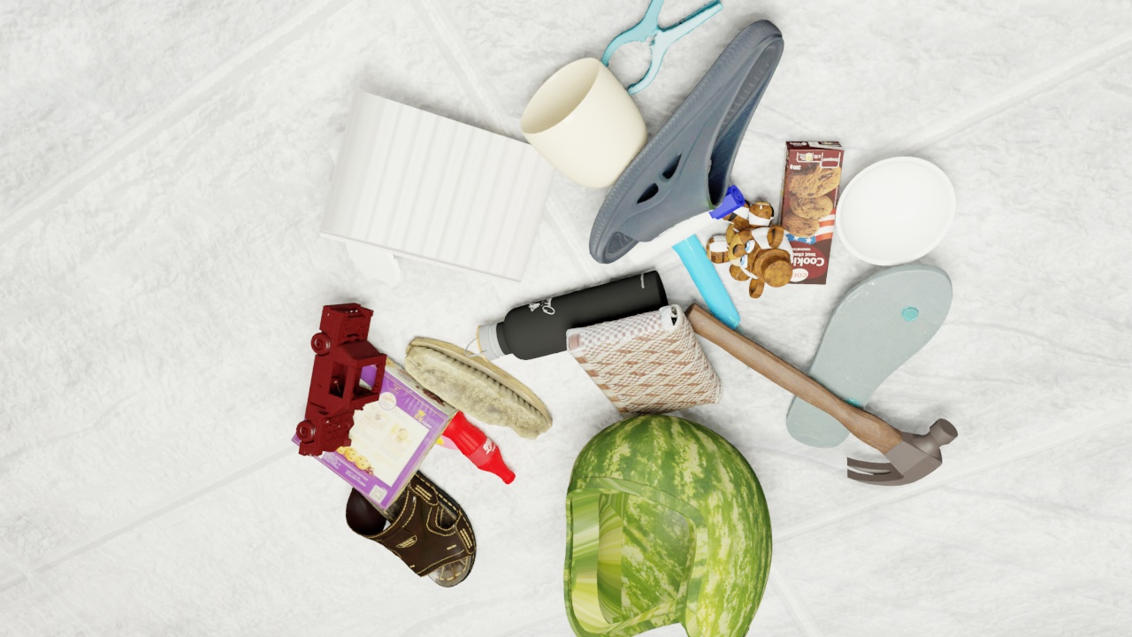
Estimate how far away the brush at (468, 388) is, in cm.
95.5
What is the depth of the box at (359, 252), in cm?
84.1
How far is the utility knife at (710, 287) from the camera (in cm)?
88.0
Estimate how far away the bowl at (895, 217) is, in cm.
80.1
